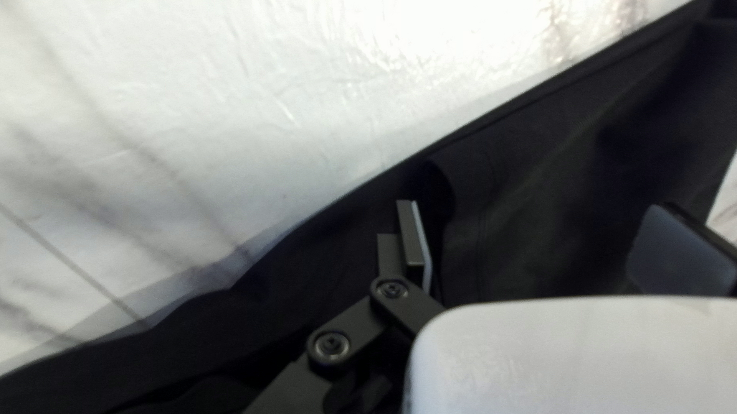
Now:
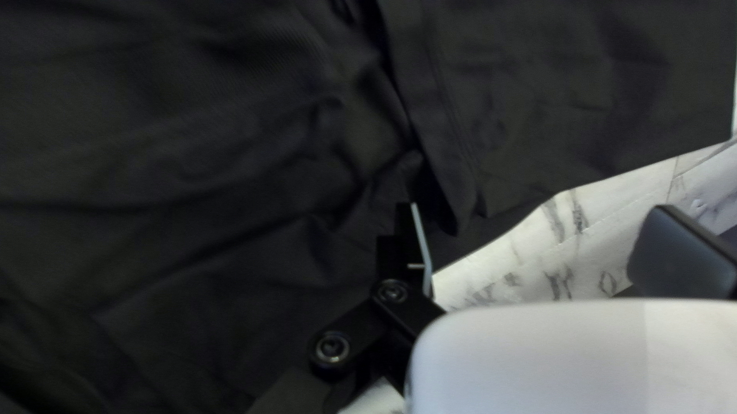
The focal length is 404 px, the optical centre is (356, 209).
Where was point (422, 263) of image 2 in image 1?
on the gripper
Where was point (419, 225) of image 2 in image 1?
on the gripper
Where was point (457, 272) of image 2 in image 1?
out of view
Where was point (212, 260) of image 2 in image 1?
out of view
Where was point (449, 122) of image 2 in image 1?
hidden
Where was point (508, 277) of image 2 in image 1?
out of view
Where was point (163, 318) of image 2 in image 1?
out of view
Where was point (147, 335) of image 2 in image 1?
out of view
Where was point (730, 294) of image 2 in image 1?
on the gripper
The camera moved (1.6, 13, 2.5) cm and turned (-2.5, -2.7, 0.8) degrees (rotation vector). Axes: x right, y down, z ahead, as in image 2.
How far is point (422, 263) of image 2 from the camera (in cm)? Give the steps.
Match in image 1: it moves with the camera, so can't triangulate
Depth by eye ≈ 11.0 cm
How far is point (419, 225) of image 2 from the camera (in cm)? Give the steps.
Match in image 1: it moves with the camera, so can't triangulate
Depth by eye ≈ 12.9 cm
